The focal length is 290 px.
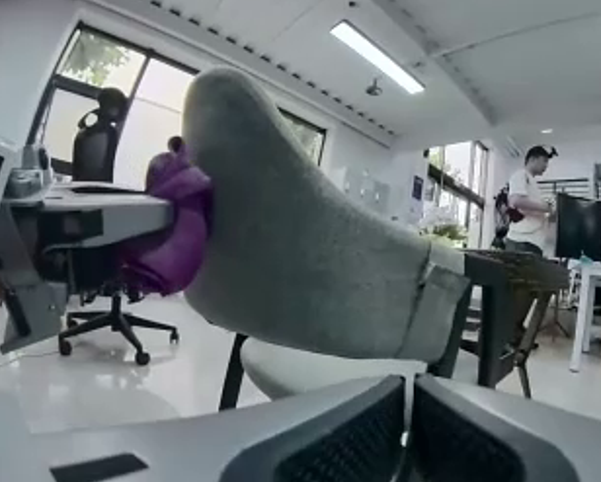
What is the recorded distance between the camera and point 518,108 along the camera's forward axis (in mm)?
2910

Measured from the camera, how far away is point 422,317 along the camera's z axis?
25.1 cm

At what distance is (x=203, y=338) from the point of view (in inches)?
82.29

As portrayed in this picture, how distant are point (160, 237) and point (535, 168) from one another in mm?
2494

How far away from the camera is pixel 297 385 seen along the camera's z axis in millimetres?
396

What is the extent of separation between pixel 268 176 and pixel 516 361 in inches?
38.46

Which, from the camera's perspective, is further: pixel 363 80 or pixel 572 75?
pixel 363 80

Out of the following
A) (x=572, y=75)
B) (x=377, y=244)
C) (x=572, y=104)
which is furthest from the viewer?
(x=572, y=104)

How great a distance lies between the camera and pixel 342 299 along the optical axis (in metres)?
0.251

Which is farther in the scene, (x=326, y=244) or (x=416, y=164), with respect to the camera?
(x=416, y=164)

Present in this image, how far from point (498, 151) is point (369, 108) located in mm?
2439

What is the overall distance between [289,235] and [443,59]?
3324mm

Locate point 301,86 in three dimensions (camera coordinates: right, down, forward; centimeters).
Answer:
(-8.6, -207.0, 384.9)

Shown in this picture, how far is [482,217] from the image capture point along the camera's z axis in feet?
15.031

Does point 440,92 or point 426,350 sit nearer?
point 426,350

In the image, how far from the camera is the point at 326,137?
446.4cm

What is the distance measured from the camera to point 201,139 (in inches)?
12.26

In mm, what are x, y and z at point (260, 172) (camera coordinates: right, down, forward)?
(-36, -58, 263)

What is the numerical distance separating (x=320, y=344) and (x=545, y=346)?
2.784m

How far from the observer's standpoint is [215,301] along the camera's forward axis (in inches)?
12.51

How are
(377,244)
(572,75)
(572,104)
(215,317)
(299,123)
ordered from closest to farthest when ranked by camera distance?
1. (377,244)
2. (215,317)
3. (572,75)
4. (572,104)
5. (299,123)

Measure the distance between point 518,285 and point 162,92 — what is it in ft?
14.151

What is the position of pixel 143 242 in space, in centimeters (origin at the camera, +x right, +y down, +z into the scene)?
(-12.4, 0.2, 23.9)
